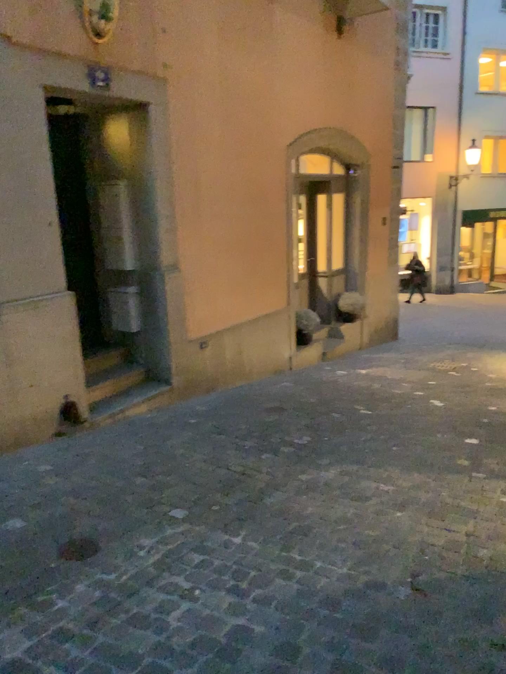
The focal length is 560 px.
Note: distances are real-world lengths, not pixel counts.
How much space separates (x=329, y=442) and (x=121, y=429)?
62.3 inches

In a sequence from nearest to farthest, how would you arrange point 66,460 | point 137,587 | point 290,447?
1. point 137,587
2. point 66,460
3. point 290,447

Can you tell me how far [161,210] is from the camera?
4.92 meters

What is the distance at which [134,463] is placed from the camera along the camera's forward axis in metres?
3.61

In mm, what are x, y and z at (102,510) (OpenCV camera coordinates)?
(-792, 963, 2959)

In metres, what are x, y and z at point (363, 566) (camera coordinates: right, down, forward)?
(0.50, 1.05, 2.48)

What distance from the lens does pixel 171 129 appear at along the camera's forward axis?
4793 mm

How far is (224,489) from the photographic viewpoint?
3293 millimetres

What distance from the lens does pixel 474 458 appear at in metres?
3.88

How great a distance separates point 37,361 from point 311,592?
248 cm

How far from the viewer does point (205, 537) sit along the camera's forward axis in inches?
108

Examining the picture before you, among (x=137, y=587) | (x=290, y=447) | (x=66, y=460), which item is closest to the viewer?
(x=137, y=587)

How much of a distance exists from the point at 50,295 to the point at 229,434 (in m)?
1.66

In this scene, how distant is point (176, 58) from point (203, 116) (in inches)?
20.1

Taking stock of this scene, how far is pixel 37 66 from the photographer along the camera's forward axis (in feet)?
11.9

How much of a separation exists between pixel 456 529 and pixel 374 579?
27.3 inches

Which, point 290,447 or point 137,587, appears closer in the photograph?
point 137,587

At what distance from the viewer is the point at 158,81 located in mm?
4559

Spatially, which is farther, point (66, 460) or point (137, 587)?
point (66, 460)

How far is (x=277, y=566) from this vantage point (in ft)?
8.13

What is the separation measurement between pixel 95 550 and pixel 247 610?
0.83 m

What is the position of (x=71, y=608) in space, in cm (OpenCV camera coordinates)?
(-70, 109, 217)
